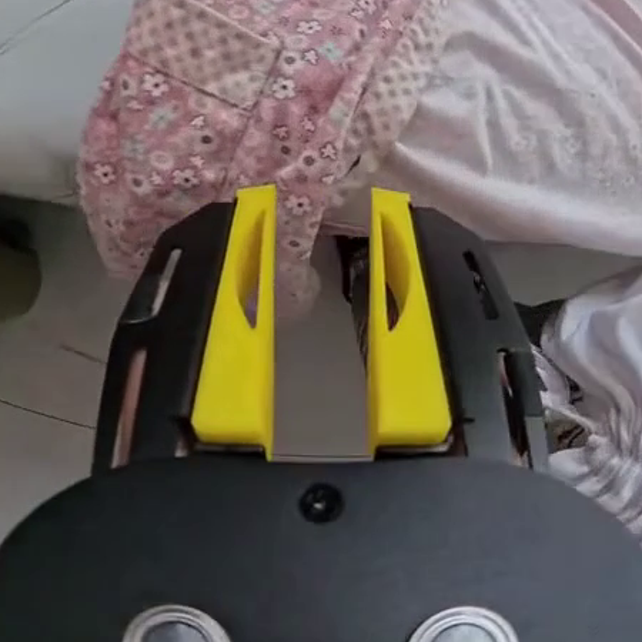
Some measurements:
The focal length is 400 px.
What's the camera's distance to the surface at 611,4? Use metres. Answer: 0.203 metres
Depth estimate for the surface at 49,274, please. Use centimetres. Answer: 107.3 centimetres
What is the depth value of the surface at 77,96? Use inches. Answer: 7.9 inches
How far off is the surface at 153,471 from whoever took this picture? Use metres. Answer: 0.059 metres
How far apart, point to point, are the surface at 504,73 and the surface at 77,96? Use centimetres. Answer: 28.1 centimetres
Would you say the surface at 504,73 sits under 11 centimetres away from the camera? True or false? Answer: False
